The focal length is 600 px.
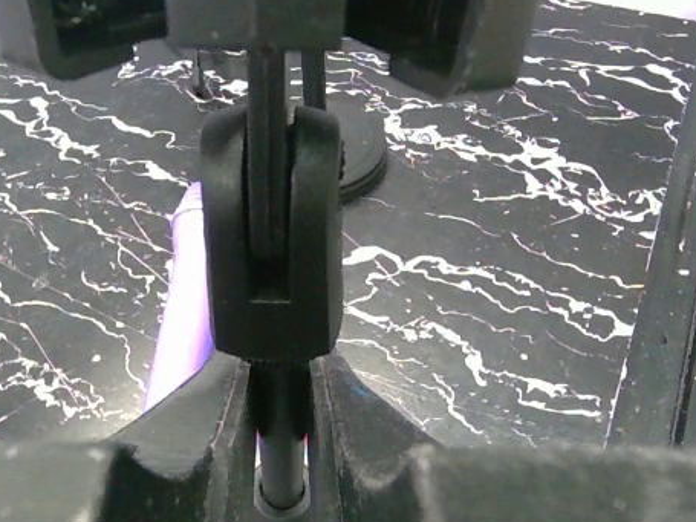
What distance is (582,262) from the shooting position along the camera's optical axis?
16.32 inches

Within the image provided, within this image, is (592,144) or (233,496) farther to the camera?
(592,144)

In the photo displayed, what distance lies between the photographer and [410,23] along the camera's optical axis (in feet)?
0.212

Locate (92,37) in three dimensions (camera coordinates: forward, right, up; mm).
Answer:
(65, -29, 25)

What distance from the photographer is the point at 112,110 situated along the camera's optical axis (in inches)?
20.46

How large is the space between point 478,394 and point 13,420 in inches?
10.81

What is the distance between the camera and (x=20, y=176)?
1.530 ft

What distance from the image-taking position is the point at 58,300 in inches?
15.39

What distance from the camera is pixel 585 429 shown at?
341 millimetres

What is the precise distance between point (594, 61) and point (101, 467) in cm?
60.3

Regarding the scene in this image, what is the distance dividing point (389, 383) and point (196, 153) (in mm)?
252

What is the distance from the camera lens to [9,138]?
498 mm

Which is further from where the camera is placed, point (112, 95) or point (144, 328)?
point (112, 95)

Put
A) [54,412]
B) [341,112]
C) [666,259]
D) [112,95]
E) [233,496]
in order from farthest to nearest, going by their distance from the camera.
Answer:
1. [112,95]
2. [341,112]
3. [666,259]
4. [54,412]
5. [233,496]

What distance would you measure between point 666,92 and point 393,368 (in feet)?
1.170

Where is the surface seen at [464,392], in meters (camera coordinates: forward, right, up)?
(0.354, 0.067, -0.076)

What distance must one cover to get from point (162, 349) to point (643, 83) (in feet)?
1.504

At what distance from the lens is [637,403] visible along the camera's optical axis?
13.98 inches

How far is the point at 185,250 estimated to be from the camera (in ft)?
1.207

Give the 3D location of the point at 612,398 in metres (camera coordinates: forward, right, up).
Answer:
(0.353, 0.150, -0.078)

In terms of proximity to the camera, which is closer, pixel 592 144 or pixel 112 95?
pixel 592 144

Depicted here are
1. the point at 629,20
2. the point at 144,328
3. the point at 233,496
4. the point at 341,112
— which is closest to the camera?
the point at 233,496
